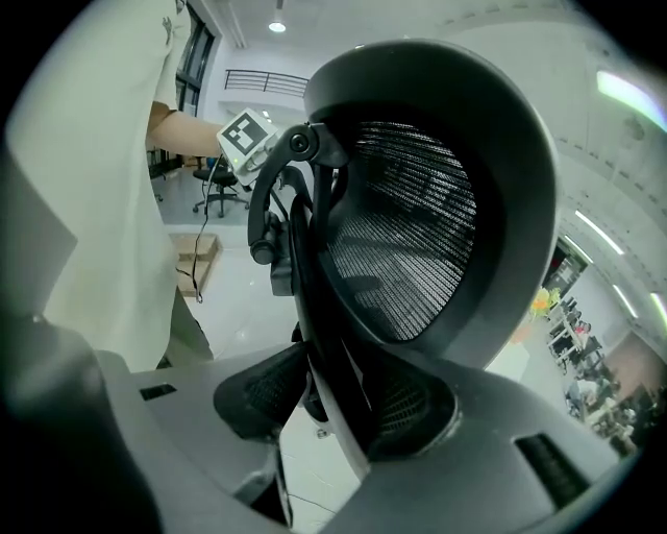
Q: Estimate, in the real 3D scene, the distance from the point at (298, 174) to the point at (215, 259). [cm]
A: 165.6
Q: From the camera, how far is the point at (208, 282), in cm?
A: 122.9
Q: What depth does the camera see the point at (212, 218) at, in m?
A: 1.459
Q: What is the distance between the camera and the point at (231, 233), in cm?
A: 150.7
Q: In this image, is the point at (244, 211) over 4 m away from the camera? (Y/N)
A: N.
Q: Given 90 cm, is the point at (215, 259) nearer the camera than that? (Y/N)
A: N.
